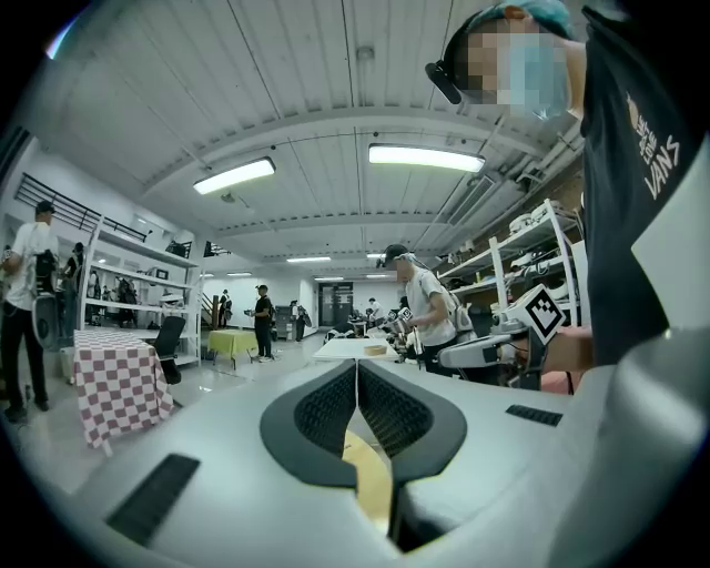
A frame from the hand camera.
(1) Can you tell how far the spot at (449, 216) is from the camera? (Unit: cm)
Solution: 305
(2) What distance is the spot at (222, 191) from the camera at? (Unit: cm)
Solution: 220
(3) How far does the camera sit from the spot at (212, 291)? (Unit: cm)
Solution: 522
